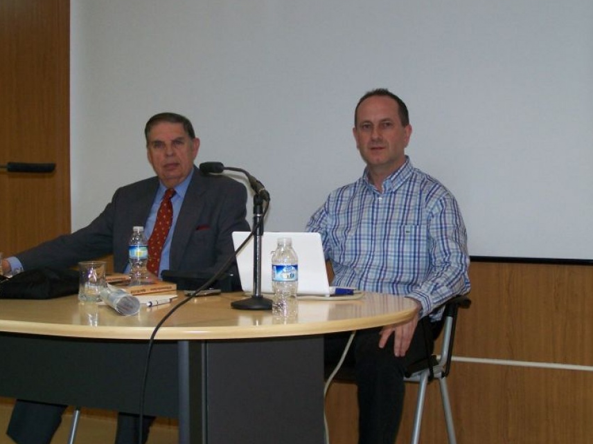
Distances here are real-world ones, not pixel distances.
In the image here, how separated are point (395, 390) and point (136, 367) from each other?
40.7 inches

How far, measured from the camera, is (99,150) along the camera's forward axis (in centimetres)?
419

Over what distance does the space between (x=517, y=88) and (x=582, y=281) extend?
2.81 feet

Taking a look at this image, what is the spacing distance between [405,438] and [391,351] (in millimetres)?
1019

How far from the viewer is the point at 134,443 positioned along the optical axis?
2975 millimetres

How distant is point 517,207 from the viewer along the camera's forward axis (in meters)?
3.28

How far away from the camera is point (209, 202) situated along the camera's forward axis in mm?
3238

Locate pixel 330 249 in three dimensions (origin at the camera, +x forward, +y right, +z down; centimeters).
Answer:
(318, 14, 11)

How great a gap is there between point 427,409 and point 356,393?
34 centimetres

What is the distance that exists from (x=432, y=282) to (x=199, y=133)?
1768mm

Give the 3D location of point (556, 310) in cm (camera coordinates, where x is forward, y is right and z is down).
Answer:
(320, 109, 37)

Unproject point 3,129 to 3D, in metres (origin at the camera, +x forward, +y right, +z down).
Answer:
(4.23, -1.64, -0.52)

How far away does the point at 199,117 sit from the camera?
3.96 m

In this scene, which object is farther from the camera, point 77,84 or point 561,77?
point 77,84

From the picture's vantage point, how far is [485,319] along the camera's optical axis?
3.31 meters

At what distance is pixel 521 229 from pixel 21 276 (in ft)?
6.78

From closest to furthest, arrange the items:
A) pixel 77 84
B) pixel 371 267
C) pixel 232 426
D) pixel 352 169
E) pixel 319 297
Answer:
pixel 232 426 < pixel 319 297 < pixel 371 267 < pixel 352 169 < pixel 77 84

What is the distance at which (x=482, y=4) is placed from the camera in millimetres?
3342

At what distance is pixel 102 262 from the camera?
7.13 ft

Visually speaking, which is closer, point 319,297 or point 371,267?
point 319,297

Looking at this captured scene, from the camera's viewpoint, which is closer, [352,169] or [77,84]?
[352,169]

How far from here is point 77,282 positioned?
7.61ft

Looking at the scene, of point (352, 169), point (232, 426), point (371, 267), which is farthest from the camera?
point (352, 169)
